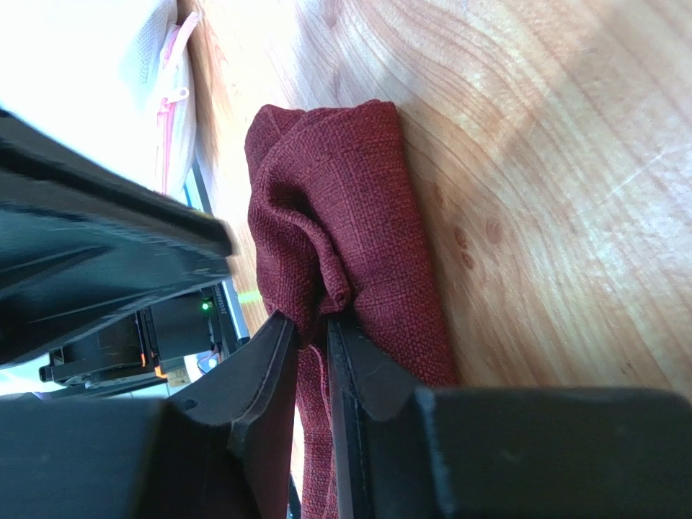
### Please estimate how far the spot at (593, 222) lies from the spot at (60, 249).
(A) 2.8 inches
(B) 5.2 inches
B

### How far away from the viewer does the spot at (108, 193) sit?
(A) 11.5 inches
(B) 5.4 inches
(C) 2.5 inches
B

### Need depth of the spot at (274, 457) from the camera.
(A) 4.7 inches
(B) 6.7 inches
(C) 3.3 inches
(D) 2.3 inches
C

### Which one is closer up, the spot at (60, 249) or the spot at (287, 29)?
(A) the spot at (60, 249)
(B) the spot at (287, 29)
A

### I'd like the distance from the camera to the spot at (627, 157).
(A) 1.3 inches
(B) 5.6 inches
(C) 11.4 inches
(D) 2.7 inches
D

